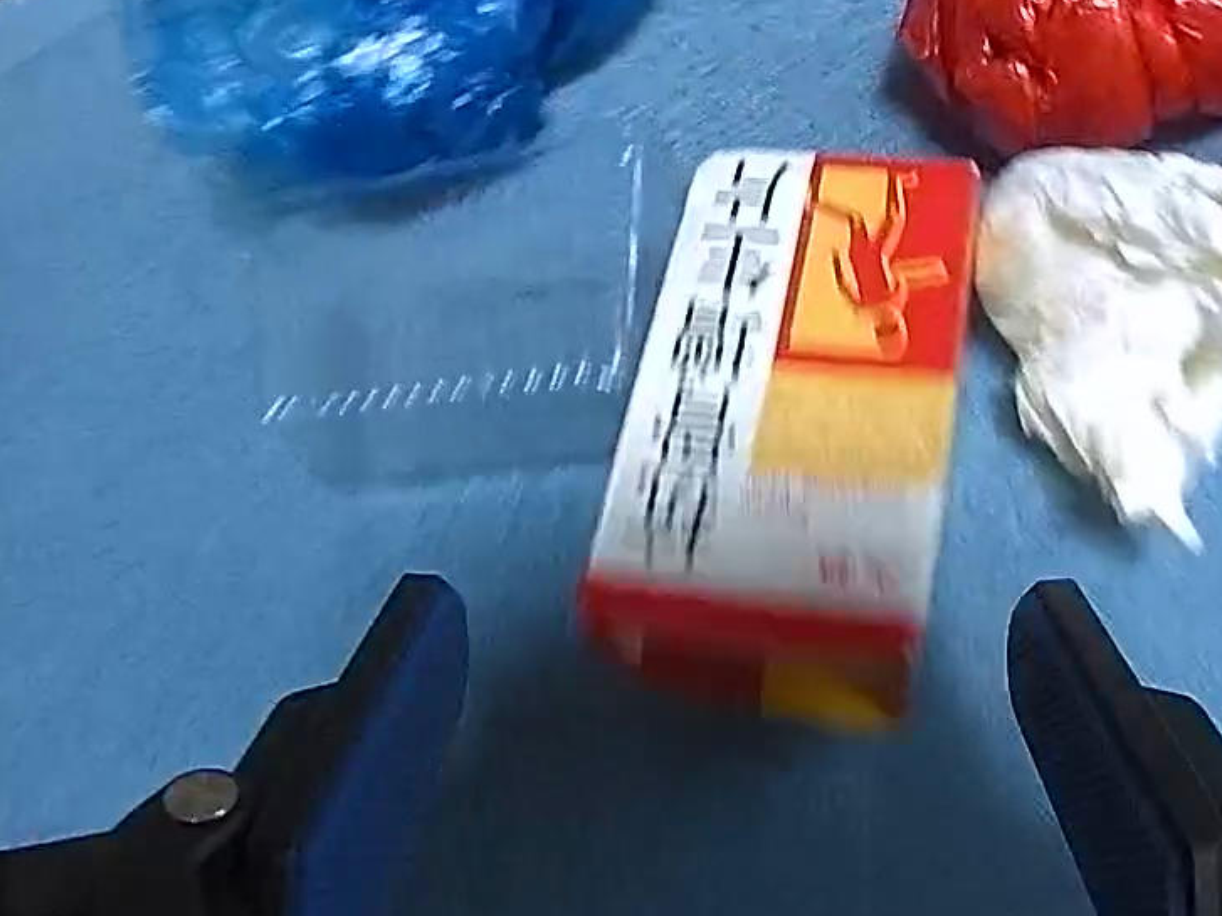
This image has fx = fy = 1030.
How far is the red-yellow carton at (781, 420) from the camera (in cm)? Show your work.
Physical size ~ 4.7 cm
Endpoints: (631, 391), (949, 454)
Size in the image = sqrt((949 - 631)**2 + (454 - 391)**2) = 324 px
Distance = focal length * physical size / size in the image = 1030 * 4.7 / 324 = 14.9 cm
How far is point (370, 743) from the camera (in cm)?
8.0
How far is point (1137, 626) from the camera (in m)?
0.162
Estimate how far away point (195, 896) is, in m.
0.060
